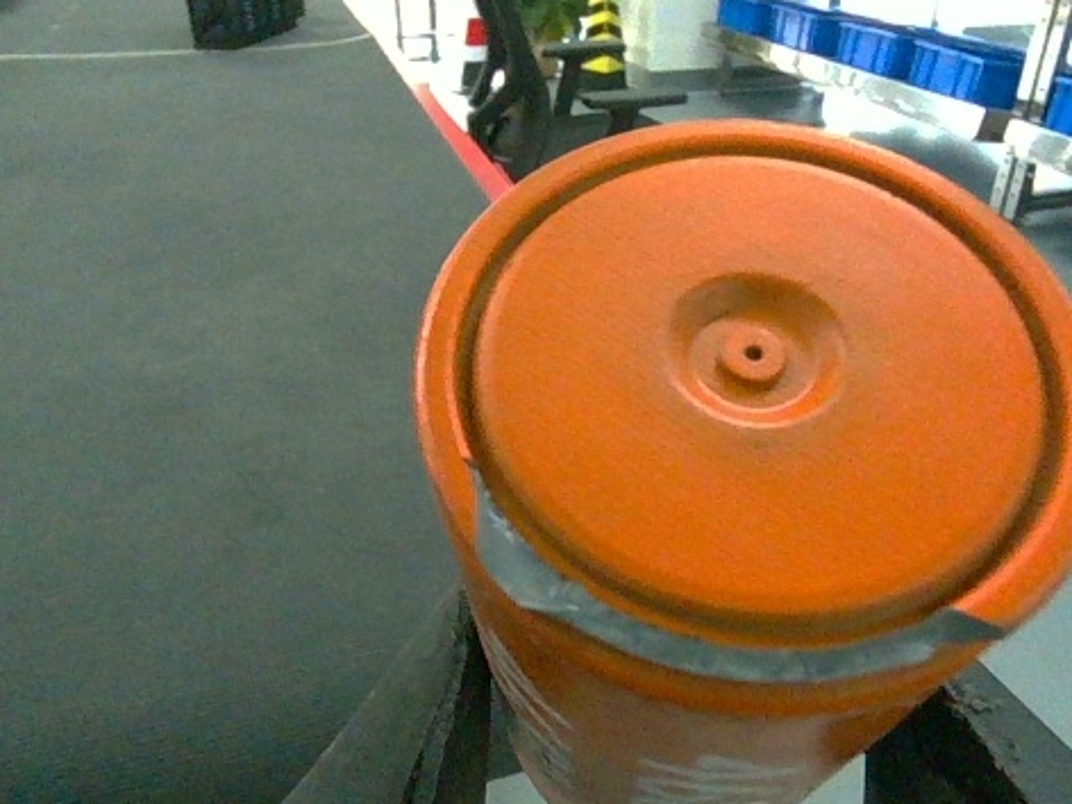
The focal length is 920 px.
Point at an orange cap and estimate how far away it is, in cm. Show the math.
Position in the image: (782, 396)
Endpoints: (743, 124), (796, 646)
Size in pixels = √((796 - 743)² + (646 - 124)²) = 525 px
True size ≈ 3.9 cm
Distance from the camera = focal length × true size / size in pixels = 920 × 3.9 / 525 = 6.8 cm
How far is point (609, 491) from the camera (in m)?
0.060
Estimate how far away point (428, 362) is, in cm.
6.7
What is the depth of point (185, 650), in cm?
37.6
